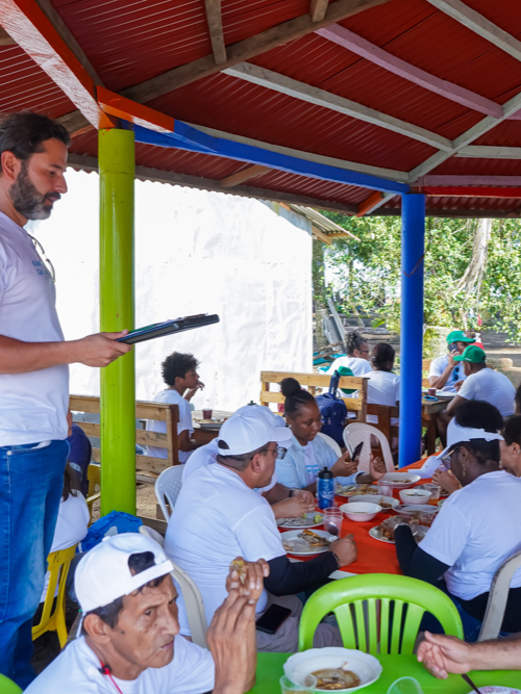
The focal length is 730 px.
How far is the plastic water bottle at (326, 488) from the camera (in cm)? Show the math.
Edge pixels: (325, 466), (325, 508)
True size ≈ 23.3 cm
Size in pixels = 508 - 466 = 42 px
Depth = focal length · true size / size in pixels = 730 · 23.3 / 42 = 405.0 cm
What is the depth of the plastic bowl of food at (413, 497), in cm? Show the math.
Edge pixels: (399, 495), (432, 495)
True size ≈ 18.2 cm
Size in pixels = 432 - 399 = 33 px
Depth = focal length · true size / size in pixels = 730 · 18.2 / 33 = 402.6 cm
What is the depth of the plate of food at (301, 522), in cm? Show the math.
Edge pixels: (278, 526), (322, 517)
True size ≈ 23.5 cm
Size in pixels = √((322 - 278)² + (526 - 517)²) = 45 px
Depth = focal length · true size / size in pixels = 730 · 23.5 / 45 = 381.2 cm
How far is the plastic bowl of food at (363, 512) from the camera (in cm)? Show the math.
Edge pixels: (339, 508), (382, 508)
True size ≈ 22.4 cm
Size in pixels = 382 - 339 = 43 px
Depth = focal length · true size / size in pixels = 730 · 22.4 / 43 = 380.3 cm
